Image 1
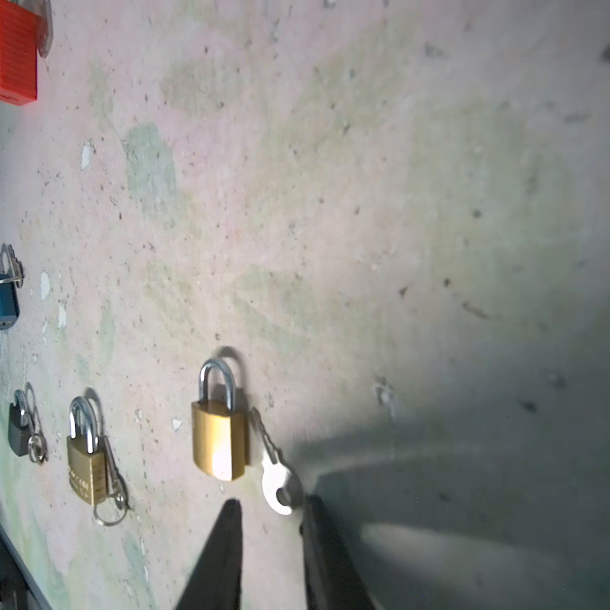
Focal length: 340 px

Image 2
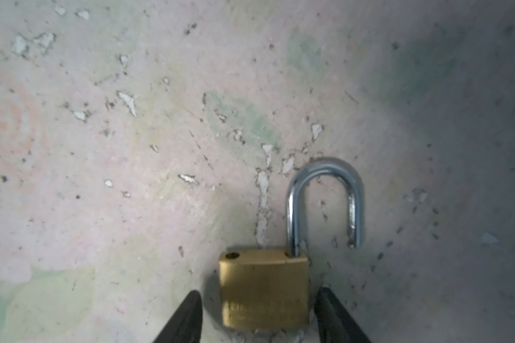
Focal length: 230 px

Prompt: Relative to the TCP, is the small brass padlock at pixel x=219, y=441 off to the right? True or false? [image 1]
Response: false

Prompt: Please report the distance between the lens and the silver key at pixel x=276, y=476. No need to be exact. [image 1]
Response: approx. 4 inches

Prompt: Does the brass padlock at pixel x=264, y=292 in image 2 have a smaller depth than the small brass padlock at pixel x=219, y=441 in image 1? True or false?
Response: true

